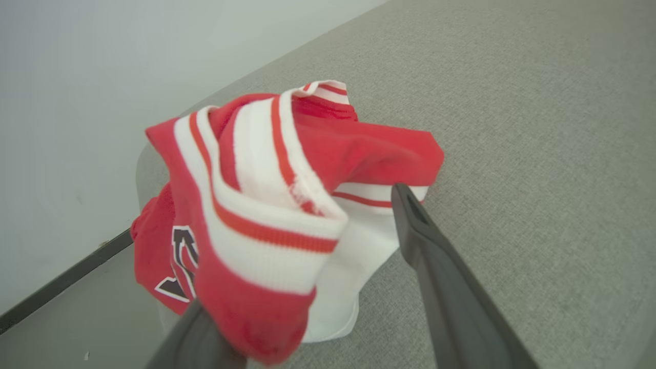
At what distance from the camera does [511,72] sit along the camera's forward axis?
26.0 cm

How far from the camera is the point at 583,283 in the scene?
15.2 centimetres

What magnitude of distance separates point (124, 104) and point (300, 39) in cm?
40.6

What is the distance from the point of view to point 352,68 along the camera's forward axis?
31.4 centimetres

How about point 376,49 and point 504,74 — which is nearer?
point 504,74

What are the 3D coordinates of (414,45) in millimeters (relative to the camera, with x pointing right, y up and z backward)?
(107, 172, -317)

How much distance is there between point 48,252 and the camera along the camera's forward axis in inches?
24.15

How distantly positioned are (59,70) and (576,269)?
72.9 cm

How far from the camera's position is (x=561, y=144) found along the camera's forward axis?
0.204m

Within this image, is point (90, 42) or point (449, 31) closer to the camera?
point (449, 31)

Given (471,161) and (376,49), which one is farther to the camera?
(376,49)

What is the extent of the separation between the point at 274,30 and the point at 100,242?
721 millimetres

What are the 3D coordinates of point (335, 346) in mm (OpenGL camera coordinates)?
(4, -108, -166)

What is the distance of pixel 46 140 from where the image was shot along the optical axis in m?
0.475

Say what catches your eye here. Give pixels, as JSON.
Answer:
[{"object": "striped hem", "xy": [266, 205]}]

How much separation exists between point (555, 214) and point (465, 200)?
5.9cm

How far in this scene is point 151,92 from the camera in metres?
0.523

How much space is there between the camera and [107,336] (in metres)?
0.507
